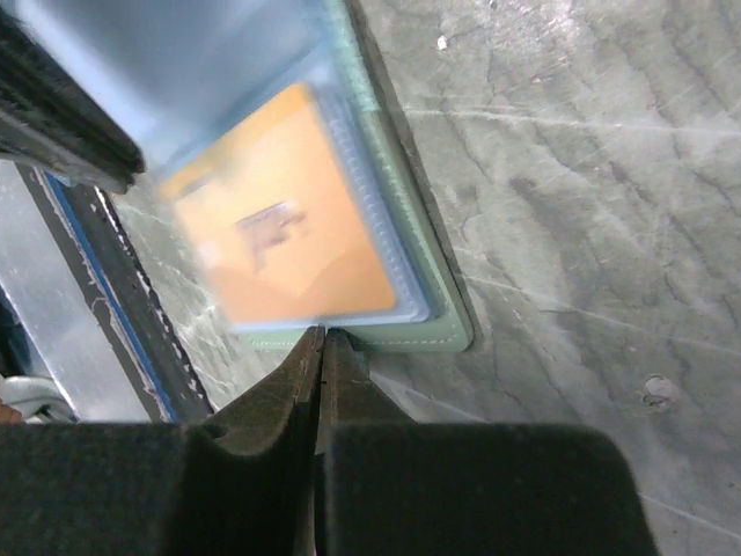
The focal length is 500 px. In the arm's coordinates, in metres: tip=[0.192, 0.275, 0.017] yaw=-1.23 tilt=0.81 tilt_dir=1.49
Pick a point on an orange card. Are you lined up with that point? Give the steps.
Orange card: pixel (269, 217)
Spot straight below the gripper: (342, 327)
Error right in the image ≈ -0.018 m
Error up in the image ≈ 0.035 m
Image right, in the arm's axes = (cos(yaw), sin(yaw)) = (cos(-1.23), sin(-1.23)) = (0.334, -0.942)
Image up, in the arm's axes = (-sin(yaw), cos(yaw)) = (0.942, 0.334)
Move = error right · image right + error up · image up = -0.018 · (0.334, -0.942) + 0.035 · (0.942, 0.334) = (0.027, 0.029) m
New position = tip + move = (0.192, 0.275) + (0.027, 0.029) = (0.219, 0.304) m
Length of the move = √(0.027² + 0.029²) = 0.040 m
Lined up (within 0.02 m)? 0.040 ≥ 0.02, so no
